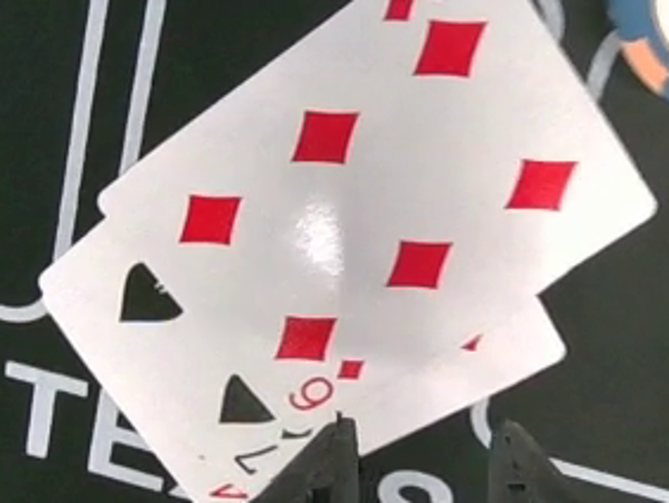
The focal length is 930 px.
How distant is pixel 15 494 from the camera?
21.1cm

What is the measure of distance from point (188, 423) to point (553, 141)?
96mm

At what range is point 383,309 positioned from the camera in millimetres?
185

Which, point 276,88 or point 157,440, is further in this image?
point 157,440

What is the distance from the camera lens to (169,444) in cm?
20.2

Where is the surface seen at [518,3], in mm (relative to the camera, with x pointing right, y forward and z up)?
(32, 163, 43)

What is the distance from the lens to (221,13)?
0.171 m

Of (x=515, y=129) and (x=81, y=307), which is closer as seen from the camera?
(x=515, y=129)

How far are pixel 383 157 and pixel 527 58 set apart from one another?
0.032 m

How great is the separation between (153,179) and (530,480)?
0.100 m

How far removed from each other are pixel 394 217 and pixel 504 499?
76 mm

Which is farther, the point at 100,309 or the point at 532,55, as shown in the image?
the point at 100,309

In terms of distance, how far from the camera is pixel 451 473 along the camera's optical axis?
19.6 centimetres

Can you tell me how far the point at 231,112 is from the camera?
0.176 metres

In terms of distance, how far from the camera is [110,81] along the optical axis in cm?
17.8

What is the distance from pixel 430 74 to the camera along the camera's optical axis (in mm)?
169

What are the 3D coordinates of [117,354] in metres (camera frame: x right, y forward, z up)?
(-0.044, 0.196, -0.021)

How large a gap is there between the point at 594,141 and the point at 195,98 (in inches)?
2.89

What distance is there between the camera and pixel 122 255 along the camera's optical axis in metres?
0.188

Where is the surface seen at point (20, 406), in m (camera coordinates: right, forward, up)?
(-0.066, 0.203, -0.033)

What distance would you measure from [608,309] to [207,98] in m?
0.086
